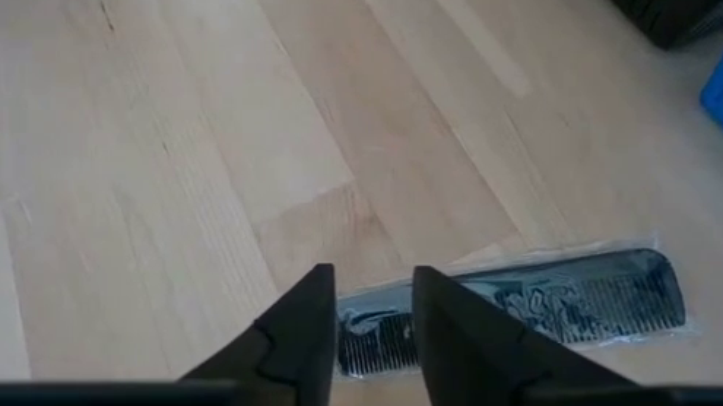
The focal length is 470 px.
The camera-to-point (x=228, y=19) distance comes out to 9.2 in.
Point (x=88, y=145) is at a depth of 8.0 in.
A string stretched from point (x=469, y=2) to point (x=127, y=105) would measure 6.8 in.
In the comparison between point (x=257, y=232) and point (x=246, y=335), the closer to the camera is point (x=246, y=335).
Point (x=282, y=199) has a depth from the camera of 7.6 in.
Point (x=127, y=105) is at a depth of 8.3 in.
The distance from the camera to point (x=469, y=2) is 9.4 in.
